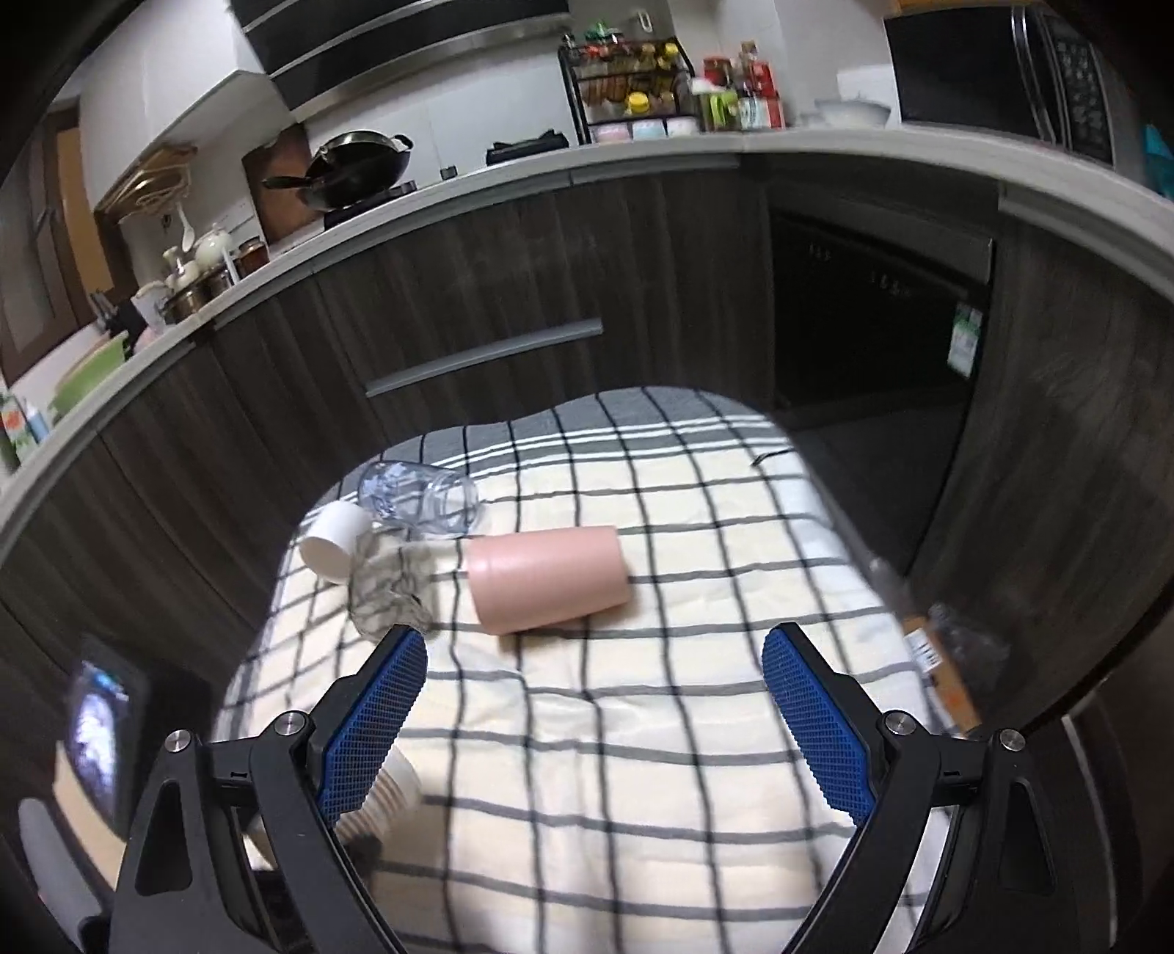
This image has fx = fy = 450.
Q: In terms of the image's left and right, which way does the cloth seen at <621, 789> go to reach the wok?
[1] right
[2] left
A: [2] left
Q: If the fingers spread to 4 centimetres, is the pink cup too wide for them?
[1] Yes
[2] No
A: [1] Yes
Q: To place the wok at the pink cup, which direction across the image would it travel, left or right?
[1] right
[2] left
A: [1] right
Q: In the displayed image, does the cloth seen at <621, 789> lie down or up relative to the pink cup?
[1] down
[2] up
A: [1] down
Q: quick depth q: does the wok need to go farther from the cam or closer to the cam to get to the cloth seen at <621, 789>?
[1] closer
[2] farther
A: [1] closer
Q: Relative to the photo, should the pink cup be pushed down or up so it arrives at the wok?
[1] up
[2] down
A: [1] up
